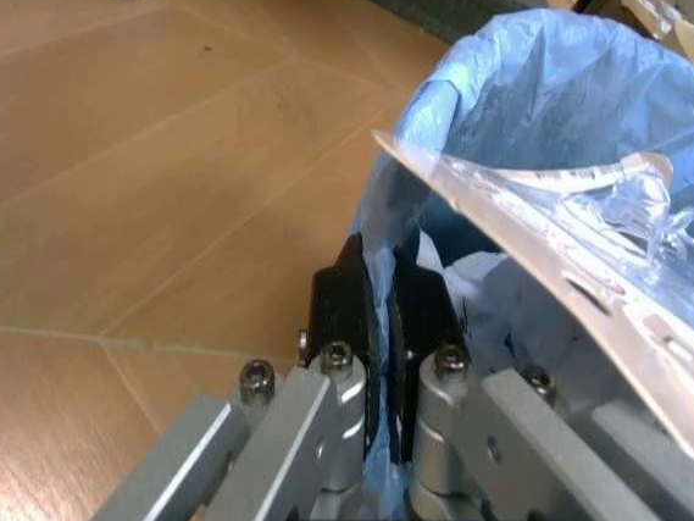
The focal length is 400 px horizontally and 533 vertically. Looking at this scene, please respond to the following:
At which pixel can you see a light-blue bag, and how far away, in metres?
(525, 99), 0.152 metres

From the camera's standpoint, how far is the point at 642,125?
0.168 metres

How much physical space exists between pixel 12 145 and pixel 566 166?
501 millimetres

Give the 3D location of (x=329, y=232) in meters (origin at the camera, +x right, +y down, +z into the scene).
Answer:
(-0.024, -0.028, 0.529)

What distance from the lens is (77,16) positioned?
0.491 metres

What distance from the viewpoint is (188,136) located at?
494 millimetres

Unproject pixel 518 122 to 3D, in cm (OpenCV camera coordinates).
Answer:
(6.8, -4.1, 15.8)

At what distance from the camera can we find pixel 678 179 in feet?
0.579

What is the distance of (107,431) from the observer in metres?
0.341

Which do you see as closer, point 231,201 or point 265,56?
point 231,201

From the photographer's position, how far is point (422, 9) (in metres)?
0.818

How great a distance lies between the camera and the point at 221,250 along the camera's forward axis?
0.453 metres

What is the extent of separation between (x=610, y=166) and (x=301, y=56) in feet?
1.824

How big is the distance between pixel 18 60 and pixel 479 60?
1.752 ft

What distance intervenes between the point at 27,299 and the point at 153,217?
5.06 inches

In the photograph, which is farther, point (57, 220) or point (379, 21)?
point (379, 21)

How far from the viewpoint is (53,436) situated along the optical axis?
0.323 meters

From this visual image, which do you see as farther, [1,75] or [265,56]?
[265,56]
